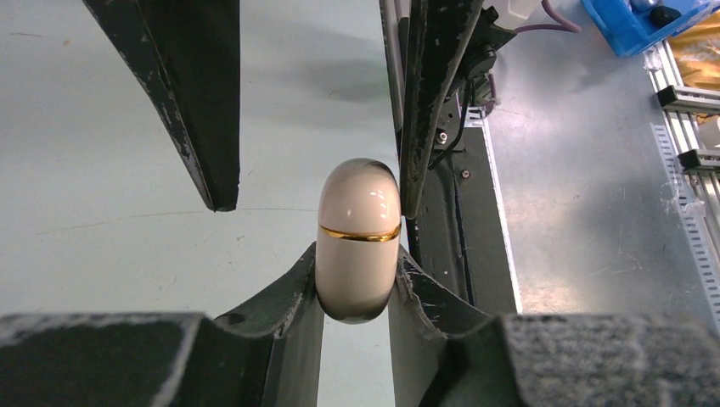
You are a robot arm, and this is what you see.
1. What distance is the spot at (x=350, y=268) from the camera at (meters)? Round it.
It's 0.09 m away.
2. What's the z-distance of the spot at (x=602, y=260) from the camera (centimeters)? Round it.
50 cm, roughly.
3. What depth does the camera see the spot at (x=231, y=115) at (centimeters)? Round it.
Looks like 12 cm.
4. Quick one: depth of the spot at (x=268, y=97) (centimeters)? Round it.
It's roughly 42 cm from the lens.
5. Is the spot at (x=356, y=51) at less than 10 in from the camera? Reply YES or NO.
NO
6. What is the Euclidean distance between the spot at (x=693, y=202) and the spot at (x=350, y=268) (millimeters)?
That's roughly 733 mm.
